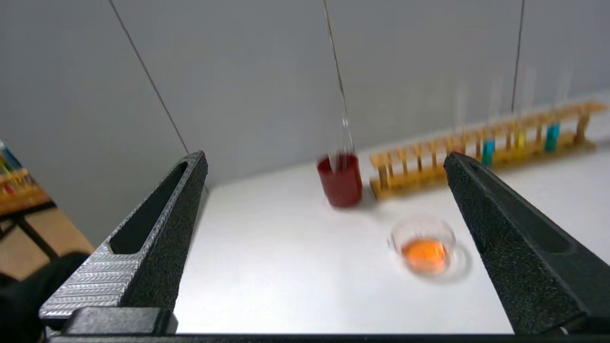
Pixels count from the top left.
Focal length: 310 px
- Estimate, in the real 3D scene, the distance from the spot at pixel x=594, y=117 to the spot at pixel x=561, y=327. Use millimeters.
- 787 mm
- I'd like to know the distance between the spot at pixel x=114, y=177 and the spot at pixel x=254, y=29. Use millimeters.
- 539 mm
- Can you see whether the spot at pixel x=594, y=117 or the spot at pixel x=92, y=137 is farther from the camera?
- the spot at pixel x=92, y=137
- Quick one: depth of the spot at pixel x=114, y=177, in millimeters?
- 812 mm
- the spot at pixel x=247, y=193 further from lens than the spot at pixel x=254, y=29
- yes
- Measure how far the spot at pixel x=291, y=230 and the spot at pixel x=92, y=137 are from each other. Use millimeters.
- 554 mm
- What distance separates the spot at pixel x=561, y=327 from the camera, in millimeters?
- 66 mm
- How far is the spot at pixel x=291, y=230 from me, looking through this camera, in millimeters?
- 585 mm
